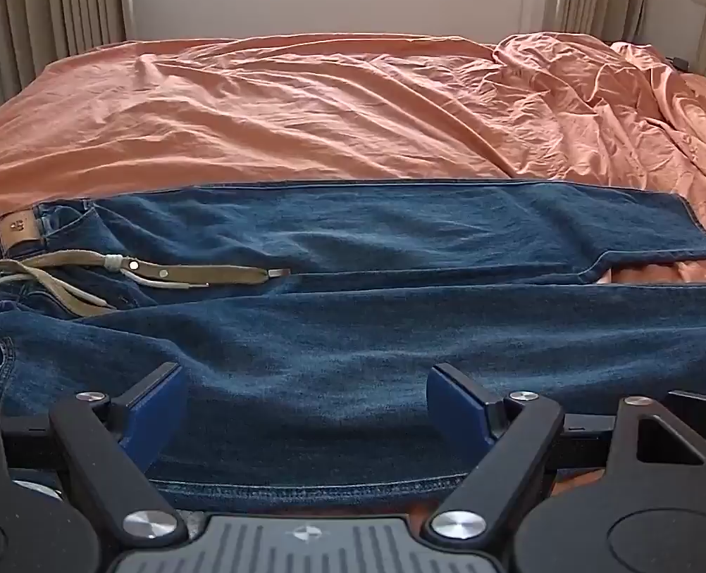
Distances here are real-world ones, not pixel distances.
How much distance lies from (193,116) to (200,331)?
1.465ft

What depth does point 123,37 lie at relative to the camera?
4.806ft

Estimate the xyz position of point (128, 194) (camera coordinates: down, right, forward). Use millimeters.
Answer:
(-108, -267, 578)

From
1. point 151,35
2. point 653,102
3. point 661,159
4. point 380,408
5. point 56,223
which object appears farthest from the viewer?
point 151,35

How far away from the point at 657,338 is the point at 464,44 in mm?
914

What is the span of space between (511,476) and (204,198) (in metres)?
0.573

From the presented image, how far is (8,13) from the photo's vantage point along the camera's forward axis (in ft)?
4.221

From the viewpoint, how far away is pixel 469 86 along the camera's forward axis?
3.186ft

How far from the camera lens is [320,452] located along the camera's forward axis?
345 millimetres

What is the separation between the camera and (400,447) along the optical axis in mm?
354

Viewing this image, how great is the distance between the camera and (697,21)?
4.774 ft

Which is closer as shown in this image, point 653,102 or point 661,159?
point 661,159

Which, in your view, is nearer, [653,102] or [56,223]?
[56,223]

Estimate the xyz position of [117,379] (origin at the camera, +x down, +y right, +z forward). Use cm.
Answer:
(7.0, -16.9, 34.9)

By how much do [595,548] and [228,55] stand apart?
1110mm

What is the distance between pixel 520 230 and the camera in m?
0.603

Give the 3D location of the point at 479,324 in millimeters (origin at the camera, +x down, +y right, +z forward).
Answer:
(35, 113, 457)

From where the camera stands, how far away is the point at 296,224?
0.579 metres

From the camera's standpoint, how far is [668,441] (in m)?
0.081

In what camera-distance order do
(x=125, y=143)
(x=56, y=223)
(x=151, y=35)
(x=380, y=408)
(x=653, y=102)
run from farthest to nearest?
(x=151, y=35) → (x=653, y=102) → (x=125, y=143) → (x=56, y=223) → (x=380, y=408)

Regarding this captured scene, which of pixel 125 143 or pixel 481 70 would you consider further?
pixel 481 70

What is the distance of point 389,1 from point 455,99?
1076 mm

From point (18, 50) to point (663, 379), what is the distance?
191.9cm
